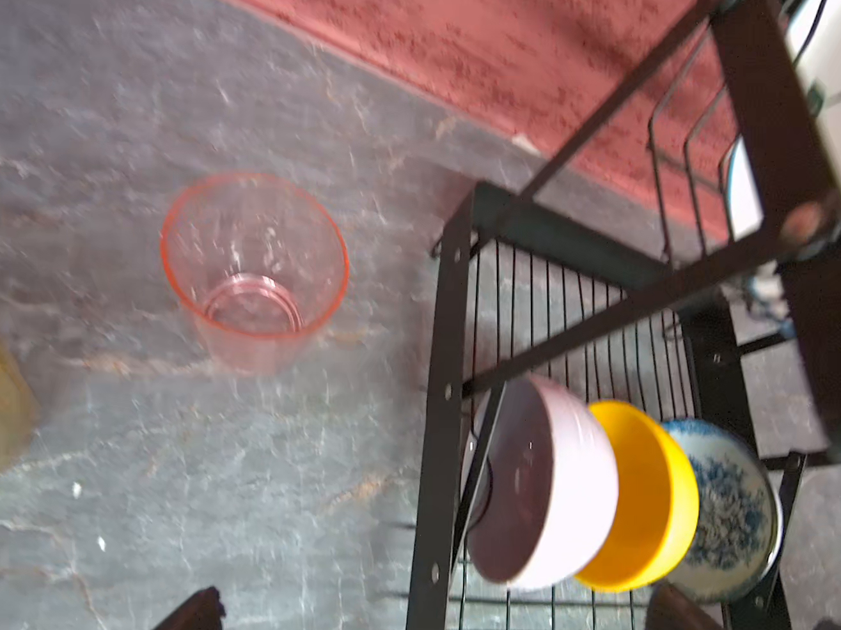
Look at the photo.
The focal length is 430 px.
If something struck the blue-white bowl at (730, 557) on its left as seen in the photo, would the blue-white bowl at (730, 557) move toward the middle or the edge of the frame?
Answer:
the edge
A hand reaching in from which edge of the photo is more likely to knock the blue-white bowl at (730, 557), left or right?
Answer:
right
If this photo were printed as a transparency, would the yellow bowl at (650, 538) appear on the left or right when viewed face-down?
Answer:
left
